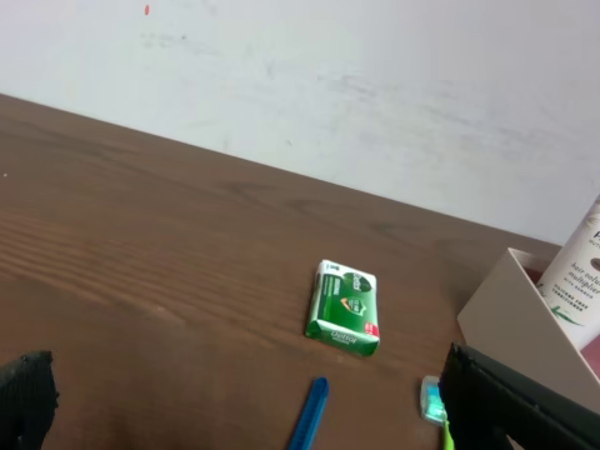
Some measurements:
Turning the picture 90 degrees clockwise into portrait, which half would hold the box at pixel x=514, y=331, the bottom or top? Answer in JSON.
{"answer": "bottom"}
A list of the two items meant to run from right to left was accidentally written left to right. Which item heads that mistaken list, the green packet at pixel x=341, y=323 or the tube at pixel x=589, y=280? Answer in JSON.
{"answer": "the green packet"}
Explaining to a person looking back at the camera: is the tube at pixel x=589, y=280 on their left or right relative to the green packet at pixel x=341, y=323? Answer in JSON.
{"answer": "left"}
